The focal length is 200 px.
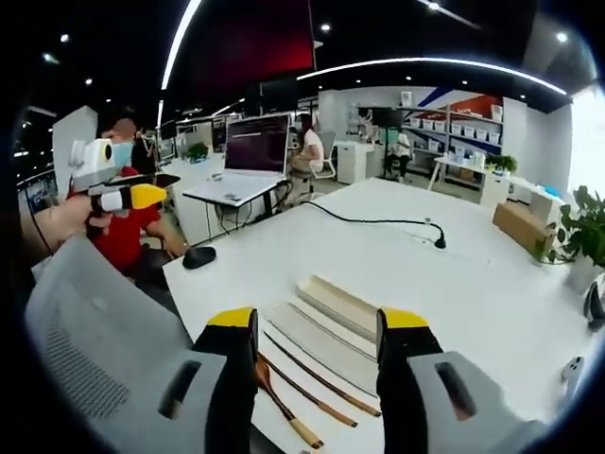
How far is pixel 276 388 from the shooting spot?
20.5 cm

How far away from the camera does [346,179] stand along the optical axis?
384.9 centimetres

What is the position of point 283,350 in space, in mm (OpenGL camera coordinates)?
(-47, -204, -266)

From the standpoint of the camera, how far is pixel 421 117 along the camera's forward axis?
15.106 feet

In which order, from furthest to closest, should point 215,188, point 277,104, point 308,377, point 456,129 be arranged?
1. point 456,129
2. point 277,104
3. point 215,188
4. point 308,377

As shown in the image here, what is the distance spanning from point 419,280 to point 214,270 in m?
0.487

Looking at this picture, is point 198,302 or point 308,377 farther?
point 198,302

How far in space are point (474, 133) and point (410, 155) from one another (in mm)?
2041

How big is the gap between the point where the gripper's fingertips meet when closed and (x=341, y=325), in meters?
0.223

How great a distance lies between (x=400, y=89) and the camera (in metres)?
4.886

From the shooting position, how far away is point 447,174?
4.182 meters

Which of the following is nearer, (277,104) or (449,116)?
(277,104)

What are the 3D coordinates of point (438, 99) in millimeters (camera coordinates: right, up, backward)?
(3624, 3518, -4134)

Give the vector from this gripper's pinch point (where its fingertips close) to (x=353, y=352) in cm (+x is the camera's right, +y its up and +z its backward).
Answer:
(5.1, -14.8, -13.1)

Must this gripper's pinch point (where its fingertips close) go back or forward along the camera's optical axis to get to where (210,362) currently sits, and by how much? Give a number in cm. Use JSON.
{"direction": "back", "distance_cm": 7.4}

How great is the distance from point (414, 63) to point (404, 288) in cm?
594.4

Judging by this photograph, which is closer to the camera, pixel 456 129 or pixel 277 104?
pixel 277 104

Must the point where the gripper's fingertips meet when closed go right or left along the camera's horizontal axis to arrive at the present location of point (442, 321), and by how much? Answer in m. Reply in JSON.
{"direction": "right", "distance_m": 0.232}

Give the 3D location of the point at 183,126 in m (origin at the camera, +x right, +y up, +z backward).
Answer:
(-3.360, 2.485, -3.990)

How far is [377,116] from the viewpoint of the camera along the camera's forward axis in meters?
3.694

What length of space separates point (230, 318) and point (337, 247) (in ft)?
1.489

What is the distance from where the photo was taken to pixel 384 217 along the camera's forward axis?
693mm

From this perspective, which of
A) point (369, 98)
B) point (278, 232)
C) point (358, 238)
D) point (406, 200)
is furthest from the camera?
point (369, 98)

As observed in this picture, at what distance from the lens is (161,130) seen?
314.4 centimetres

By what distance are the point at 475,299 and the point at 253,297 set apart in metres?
0.483

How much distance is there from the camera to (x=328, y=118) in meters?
6.198

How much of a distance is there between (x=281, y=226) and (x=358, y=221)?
0.256 m
